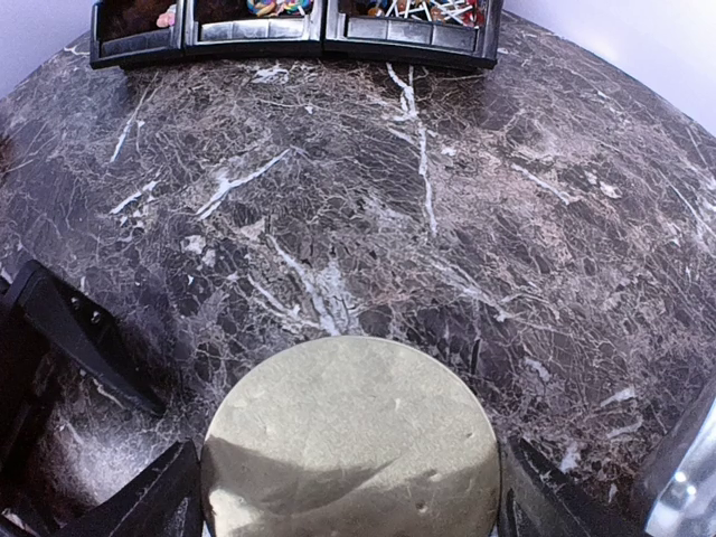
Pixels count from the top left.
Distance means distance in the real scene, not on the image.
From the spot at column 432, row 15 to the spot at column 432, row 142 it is 14 centimeters.
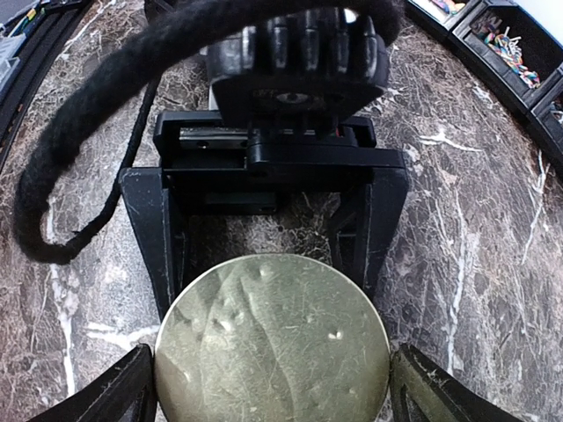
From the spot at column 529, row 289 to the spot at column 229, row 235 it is 24 centimeters.
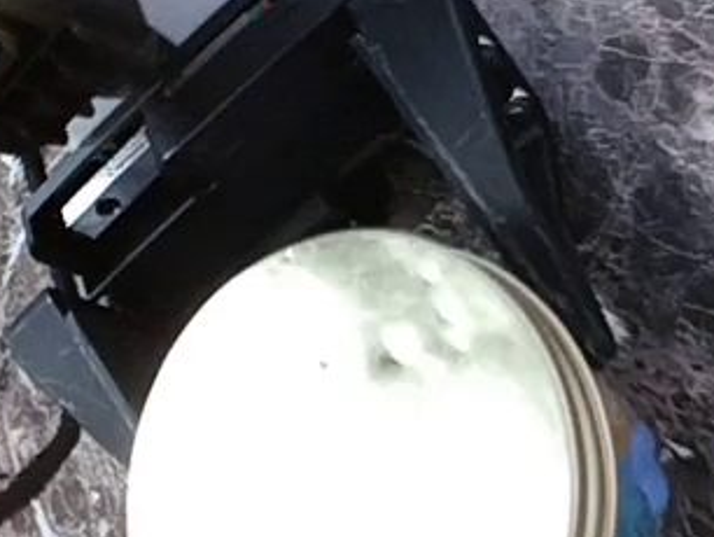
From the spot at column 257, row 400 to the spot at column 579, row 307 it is 6 centimeters.
